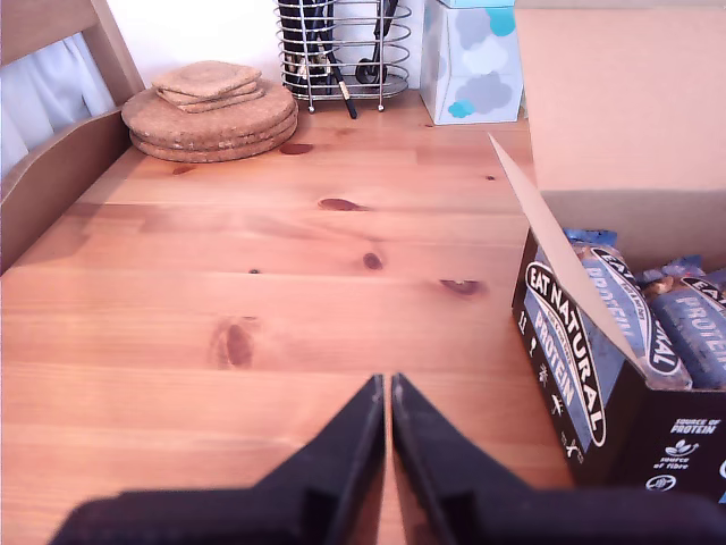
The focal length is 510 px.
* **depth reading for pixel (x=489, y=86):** 54.6 centimetres
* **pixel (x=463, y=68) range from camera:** 53.6 centimetres
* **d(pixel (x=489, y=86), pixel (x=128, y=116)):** 37.0 centimetres
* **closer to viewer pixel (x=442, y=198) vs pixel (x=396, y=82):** Pixel (x=442, y=198)
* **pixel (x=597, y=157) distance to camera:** 27.8 centimetres
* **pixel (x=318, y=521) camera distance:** 6.2 centimetres
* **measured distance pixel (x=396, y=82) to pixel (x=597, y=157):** 39.2 centimetres
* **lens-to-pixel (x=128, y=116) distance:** 51.3 centimetres
